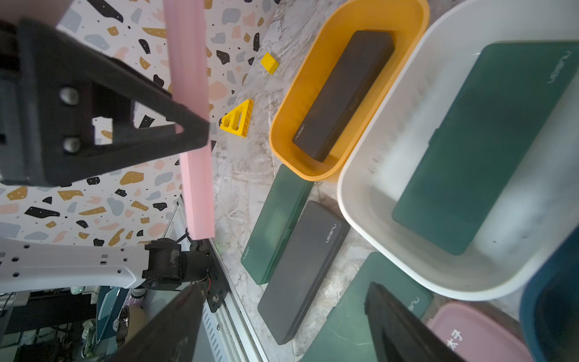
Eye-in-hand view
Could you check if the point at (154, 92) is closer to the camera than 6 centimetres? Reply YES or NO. NO
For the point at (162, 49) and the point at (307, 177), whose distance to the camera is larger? point at (162, 49)
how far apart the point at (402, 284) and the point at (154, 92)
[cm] 26.7
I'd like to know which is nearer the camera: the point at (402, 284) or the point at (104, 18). point at (402, 284)
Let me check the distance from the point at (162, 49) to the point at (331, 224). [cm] 58.6
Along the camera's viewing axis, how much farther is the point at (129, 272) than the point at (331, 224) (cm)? 7.2
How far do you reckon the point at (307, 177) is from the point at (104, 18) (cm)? 56.7
